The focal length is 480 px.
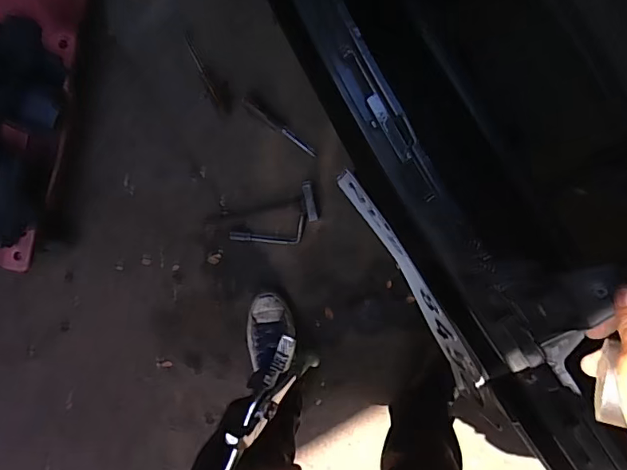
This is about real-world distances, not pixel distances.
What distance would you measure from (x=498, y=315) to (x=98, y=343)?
96.0 centimetres

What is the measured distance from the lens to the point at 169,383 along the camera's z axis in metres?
1.121

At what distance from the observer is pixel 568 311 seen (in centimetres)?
36.4

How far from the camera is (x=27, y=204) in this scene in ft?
3.367

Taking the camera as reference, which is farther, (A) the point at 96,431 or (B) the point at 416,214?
(A) the point at 96,431

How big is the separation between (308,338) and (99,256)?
0.517 metres

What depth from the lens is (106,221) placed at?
3.585 ft

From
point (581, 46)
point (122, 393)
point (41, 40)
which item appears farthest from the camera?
point (122, 393)

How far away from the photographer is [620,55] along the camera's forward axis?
1.514ft

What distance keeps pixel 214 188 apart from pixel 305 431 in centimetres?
60.0

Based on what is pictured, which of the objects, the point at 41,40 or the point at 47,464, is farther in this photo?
the point at 47,464

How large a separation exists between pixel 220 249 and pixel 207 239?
0.126 ft

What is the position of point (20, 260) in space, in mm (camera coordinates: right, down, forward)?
(-625, 55, 1018)

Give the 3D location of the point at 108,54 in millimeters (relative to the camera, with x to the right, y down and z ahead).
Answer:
(-456, -403, 1063)

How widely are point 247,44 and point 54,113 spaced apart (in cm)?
44.5

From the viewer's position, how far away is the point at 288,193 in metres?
1.101

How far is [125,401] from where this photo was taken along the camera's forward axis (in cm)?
112.2

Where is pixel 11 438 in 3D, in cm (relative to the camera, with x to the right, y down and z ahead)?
(-72.1, 48.7, 113.9)

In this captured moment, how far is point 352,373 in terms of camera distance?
1100 mm

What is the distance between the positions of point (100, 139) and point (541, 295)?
39.21 inches

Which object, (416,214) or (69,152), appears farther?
(69,152)

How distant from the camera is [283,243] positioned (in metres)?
1.096

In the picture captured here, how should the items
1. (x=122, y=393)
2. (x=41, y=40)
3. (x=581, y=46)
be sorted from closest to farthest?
(x=581, y=46) < (x=41, y=40) < (x=122, y=393)
